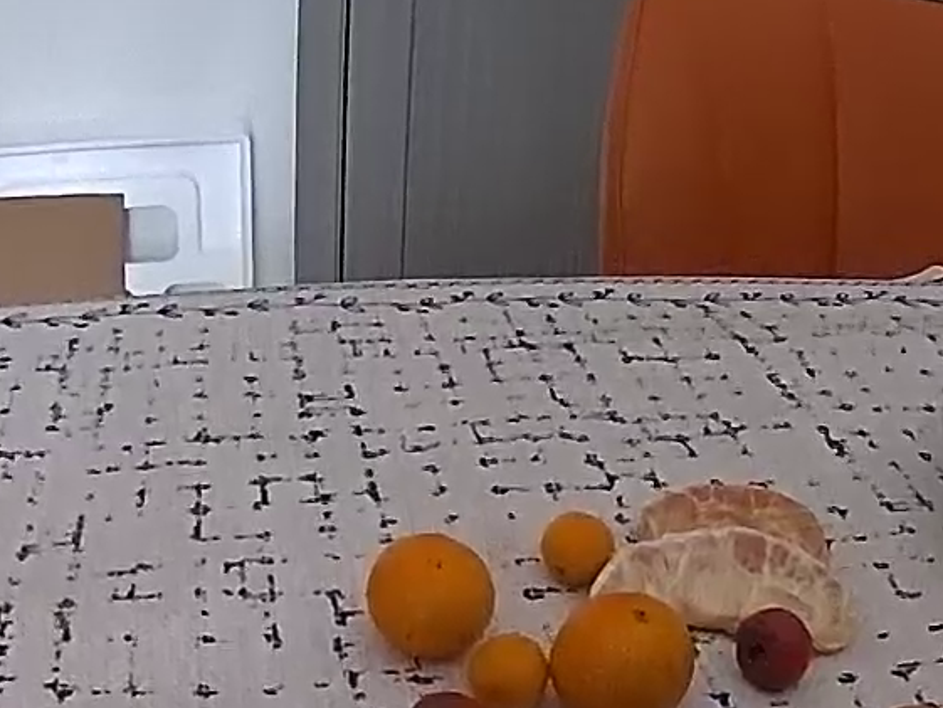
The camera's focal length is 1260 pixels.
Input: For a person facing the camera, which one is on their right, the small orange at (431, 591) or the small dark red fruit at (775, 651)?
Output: The small orange.
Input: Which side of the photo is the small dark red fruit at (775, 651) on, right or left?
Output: Right.
